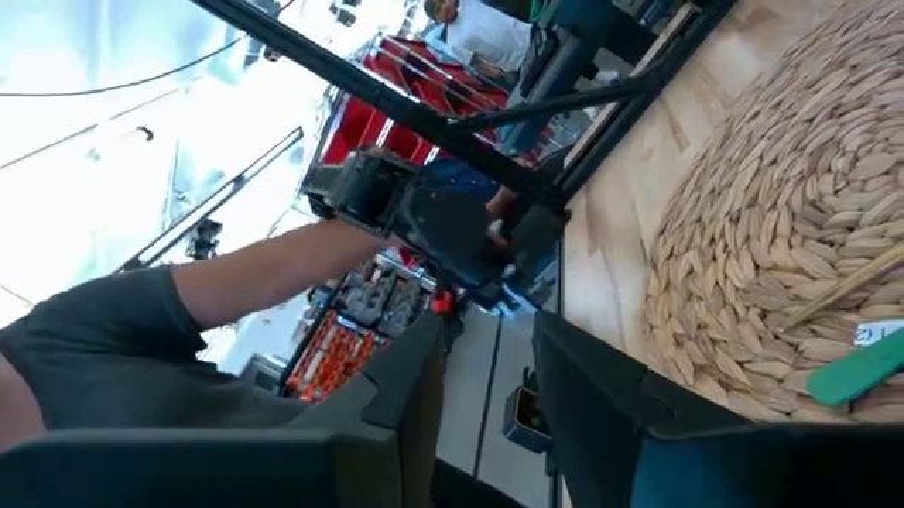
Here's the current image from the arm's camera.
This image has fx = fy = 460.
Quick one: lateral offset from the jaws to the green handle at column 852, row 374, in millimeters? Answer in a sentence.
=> I need to move sideways to line up with the green handle at column 852, row 374, and the move is 171mm right.
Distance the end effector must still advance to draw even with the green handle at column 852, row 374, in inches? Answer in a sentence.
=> The forward offset of the green handle at column 852, row 374 from the gripper's fingertips along the tool axis is 3.0in.
